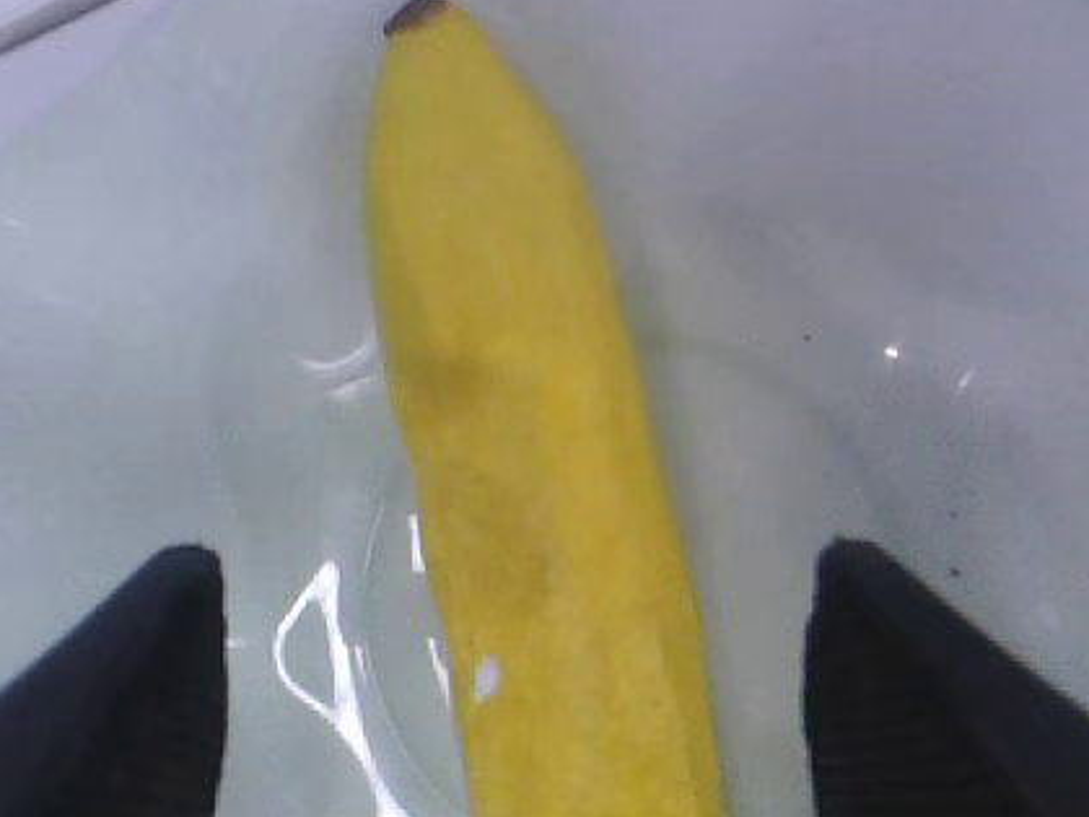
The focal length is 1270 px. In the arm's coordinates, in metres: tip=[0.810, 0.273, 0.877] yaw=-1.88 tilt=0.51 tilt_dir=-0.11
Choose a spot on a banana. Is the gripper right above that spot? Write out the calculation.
Banana: pixel (579, 680)
Going straight down, the gripper lands at: (553, 585)
Error right in the picture ≈ 0.004 m
Error up in the picture ≈ -0.012 m
Picture right, in the arm's axes = (cos(yaw), sin(yaw)) = (cos(-1.88), sin(-1.88)) = (-0.304, -0.953)
Picture up, in the arm's axes = (-sin(yaw), cos(yaw)) = (0.953, -0.304)
Move = error right · picture right + error up · picture up = 0.004 · (-0.304, -0.953) + (-0.012) · (0.953, -0.304) = (-0.013, 0.000) m
New position = tip + move = (0.810, 0.273) + (-0.013, 0.000) = (0.797, 0.273) m
Distance to move = √((-0.013)² + 0.000²) = 0.013 m
Lined up (within 0.02 m)? 0.013 < 0.02, so yes
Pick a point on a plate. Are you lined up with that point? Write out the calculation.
Plate: pixel (965, 245)
Going straight down, the gripper lands at: (553, 585)
Error right in the picture ≈ 0.061 m
Error up in the picture ≈ 0.050 m
Picture right, in the arm's axes = (cos(yaw), sin(yaw)) = (cos(-1.88), sin(-1.88)) = (-0.304, -0.953)
Picture up, in the arm's axes = (-sin(yaw), cos(yaw)) = (0.953, -0.304)
Move = error right · picture right + error up · picture up = 0.061 · (-0.304, -0.953) + 0.050 · (0.953, -0.304) = (0.029, -0.073) m
New position = tip + move = (0.810, 0.273) + (0.029, -0.073) = (0.839, 0.200) m
Distance to move = √(0.029² + (-0.073)²) = 0.079 m
Lined up (within 0.02 m)? 0.079 ≥ 0.02, so no
